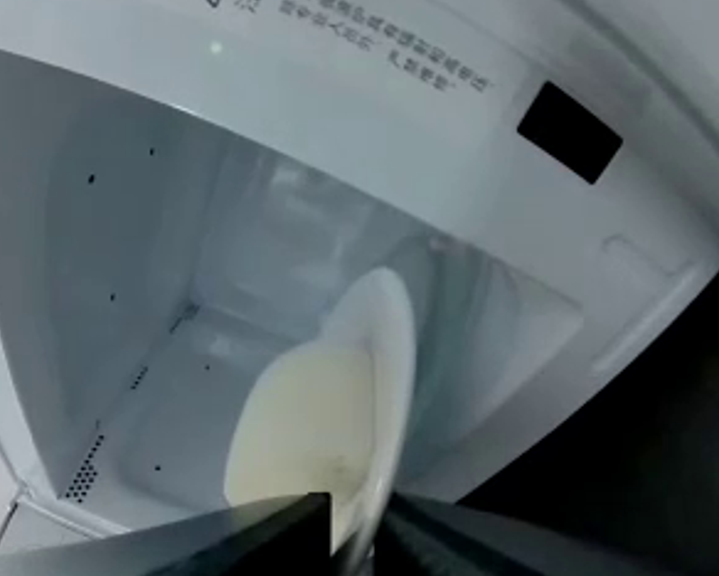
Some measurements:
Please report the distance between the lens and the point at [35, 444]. 15.6 centimetres.
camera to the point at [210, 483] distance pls 26.9 centimetres.
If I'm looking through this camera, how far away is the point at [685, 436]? 8.6 centimetres.
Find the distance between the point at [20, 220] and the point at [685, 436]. 23.0 centimetres.
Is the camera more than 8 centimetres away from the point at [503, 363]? Yes.
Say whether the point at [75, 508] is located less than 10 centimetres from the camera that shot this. No.
